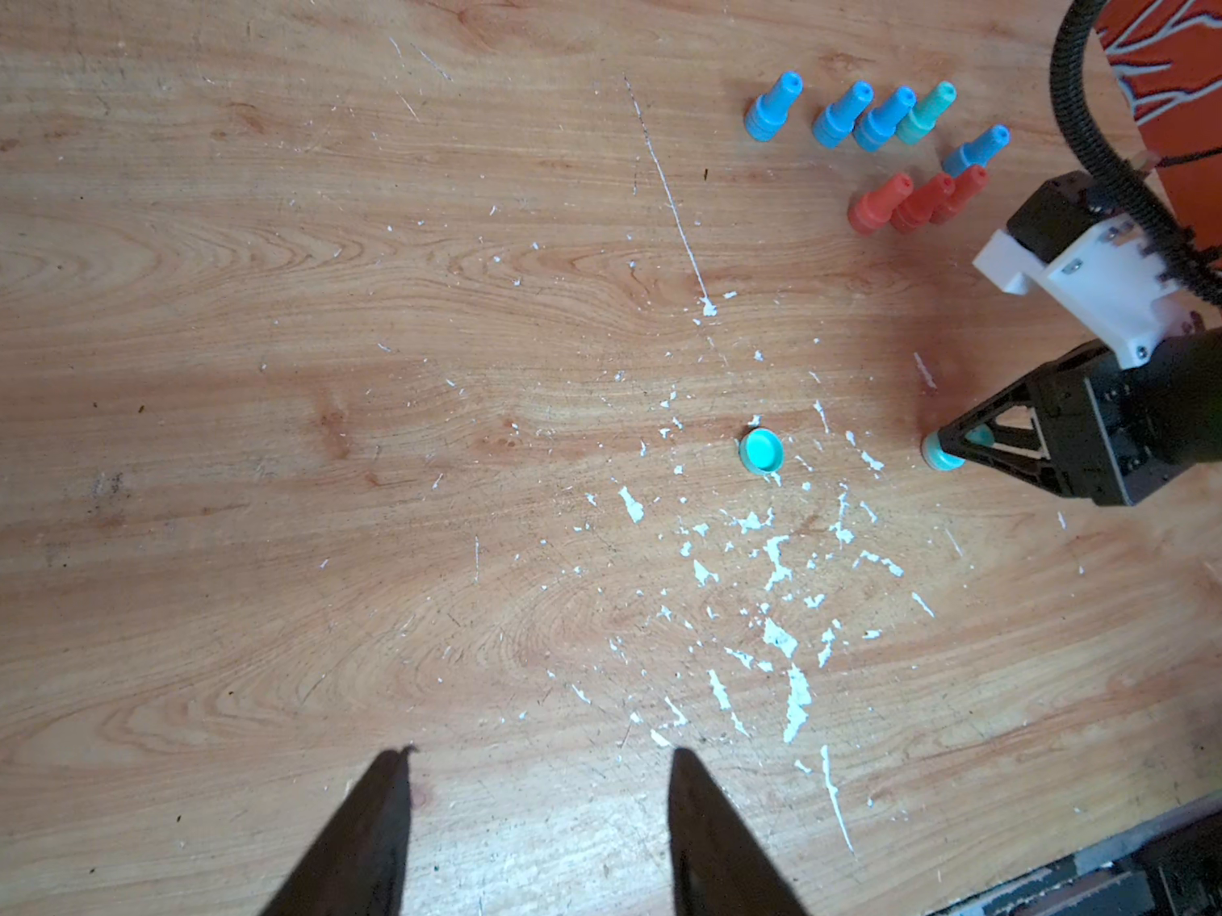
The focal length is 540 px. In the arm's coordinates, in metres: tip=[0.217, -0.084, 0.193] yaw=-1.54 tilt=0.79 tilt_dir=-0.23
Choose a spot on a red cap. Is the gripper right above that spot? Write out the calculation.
Red cap: pixel (876, 203)
Spot straight below the gripper: (441, 690)
Offset right in the picture: about 0.297 m
Offset up in the picture: about 0.303 m
Picture right, in the arm's axes = (cos(yaw), sin(yaw)) = (cos(-1.54), sin(-1.54)) = (0.031, -1.000)
Picture up, in the arm's axes = (-sin(yaw), cos(yaw)) = (1.000, 0.031)
Move = offset right * picture right + offset up * picture up = 0.297 * (0.031, -1.000) + 0.303 * (1.000, 0.031) = (0.312, -0.288) m
Target = tip + move = (0.217, -0.084) + (0.312, -0.288) = (0.529, -0.372) m
Length of the move = sqrt(0.312^2 + (-0.288)^2) = 0.425 m
Lined up (within 0.02 m)? 0.425 >= 0.02, so no
